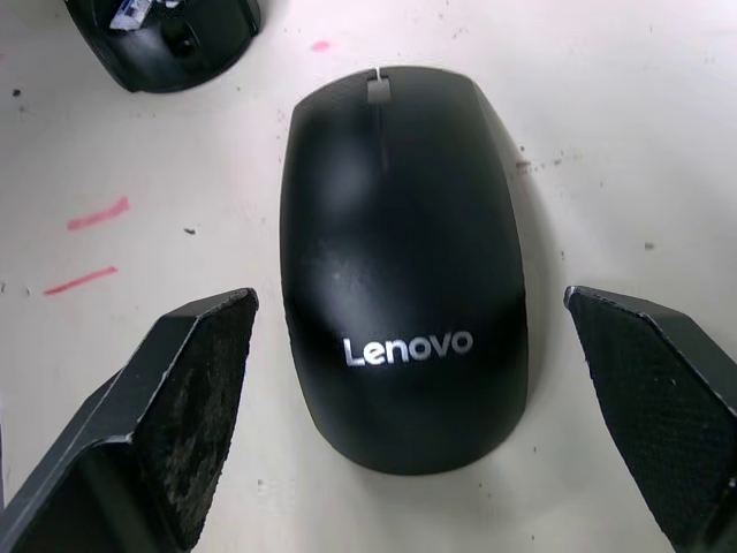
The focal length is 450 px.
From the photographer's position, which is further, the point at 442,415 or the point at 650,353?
the point at 442,415

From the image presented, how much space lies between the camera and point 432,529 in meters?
0.10

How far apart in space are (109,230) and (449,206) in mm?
112

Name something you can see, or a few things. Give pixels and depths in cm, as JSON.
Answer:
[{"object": "cover", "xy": [407, 264], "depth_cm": 10.0}]

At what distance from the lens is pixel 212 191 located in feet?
0.49

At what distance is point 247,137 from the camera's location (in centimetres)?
15.5

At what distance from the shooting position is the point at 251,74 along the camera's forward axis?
0.16 m

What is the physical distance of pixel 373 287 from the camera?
9.9 cm

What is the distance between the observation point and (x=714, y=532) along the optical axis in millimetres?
61

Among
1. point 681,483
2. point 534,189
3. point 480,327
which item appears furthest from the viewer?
point 534,189

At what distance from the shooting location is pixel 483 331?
0.10 meters

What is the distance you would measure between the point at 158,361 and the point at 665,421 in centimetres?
7.6

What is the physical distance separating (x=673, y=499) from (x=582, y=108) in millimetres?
117

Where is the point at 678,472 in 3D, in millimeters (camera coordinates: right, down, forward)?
(46, 30, 66)

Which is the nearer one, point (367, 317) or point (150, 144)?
point (367, 317)

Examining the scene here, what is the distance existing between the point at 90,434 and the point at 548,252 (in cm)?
11.2

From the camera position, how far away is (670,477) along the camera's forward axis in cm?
6.8

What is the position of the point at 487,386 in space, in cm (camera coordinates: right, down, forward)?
(2.5, 2.5, 9.8)
